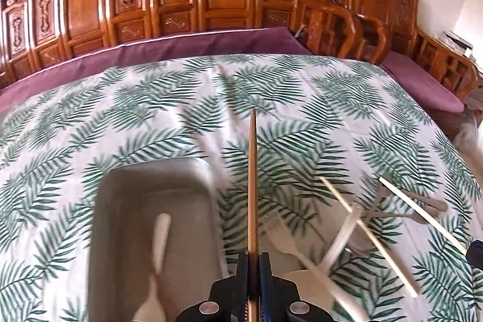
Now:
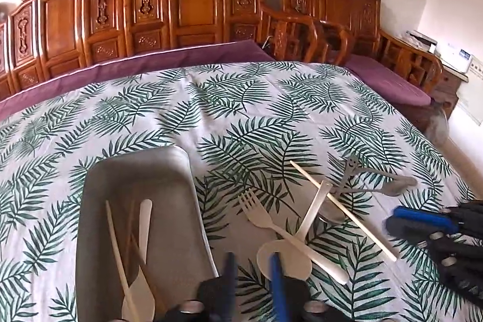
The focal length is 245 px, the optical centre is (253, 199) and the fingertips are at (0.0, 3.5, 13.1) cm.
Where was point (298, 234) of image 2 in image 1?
[322, 264]
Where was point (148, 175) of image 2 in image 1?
[166, 186]
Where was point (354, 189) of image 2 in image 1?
[385, 213]
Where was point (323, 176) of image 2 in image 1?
[354, 197]
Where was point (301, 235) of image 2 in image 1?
[325, 266]
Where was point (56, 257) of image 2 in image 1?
[67, 265]
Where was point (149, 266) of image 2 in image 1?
[162, 287]
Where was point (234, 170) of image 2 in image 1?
[260, 184]
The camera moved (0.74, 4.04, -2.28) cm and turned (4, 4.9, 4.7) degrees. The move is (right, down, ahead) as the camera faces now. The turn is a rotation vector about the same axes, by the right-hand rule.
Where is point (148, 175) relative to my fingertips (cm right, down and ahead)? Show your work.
Match in image 1: (166, 186)
Lens distortion: small
With the camera's turn undone = (166, 186) rotated by (-4, -4.9, -4.7) degrees = (142, 211)
Shift in y = 211 - 175 = 36 px
Pixels from centre = 211 - 199 = 12 px
Depth = (focal length * move down - pixels from centre * move ahead) / shift = (245 * 4.04 - 12 * (-2.28)) / 36 = (989.8 - (-27.36)) / 36 = 1017.16 / 36 = 28.3 cm
Right of the camera ~ -13.0 cm
Down from the camera ~ -2.9 cm
Offset = (right, down, depth) - fingertips = (-13.0, -2.9, 28.3) - (0.0, 3.5, 13.1) = (-13.0, -6.4, 15.2) cm
Would the fingertips close on that exact spot? no
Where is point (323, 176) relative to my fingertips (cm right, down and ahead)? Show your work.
Match in image 1: (354, 197)
Lens distortion: small
With the camera's turn undone = (354, 197) rotated by (-4, -4.9, -4.7) degrees = (331, 207)
Shift in y = 207 - 176 = 31 px
Pixels from centre = 207 - 199 = 8 px
Depth = (focal length * move down - pixels from centre * move ahead) / shift = (245 * 4.04 - 8 * (-2.28)) / 31 = (989.8 - (-18.24)) / 31 = 1008.04 / 31 = 32.5 cm
Right of the camera ~ 9.5 cm
Down from the camera ~ -3.1 cm
Offset = (right, down, depth) - fingertips = (9.5, -3.1, 32.5) - (0.0, 3.5, 13.1) = (9.5, -6.6, 19.4) cm
Would the fingertips close on that exact spot? no
